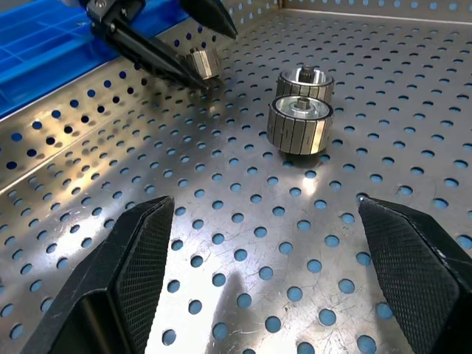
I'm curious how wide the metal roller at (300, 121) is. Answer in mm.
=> approximately 34 millimetres
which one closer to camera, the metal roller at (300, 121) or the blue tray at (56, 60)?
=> the metal roller
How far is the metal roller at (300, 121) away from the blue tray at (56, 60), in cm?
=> approximately 18.1 centimetres
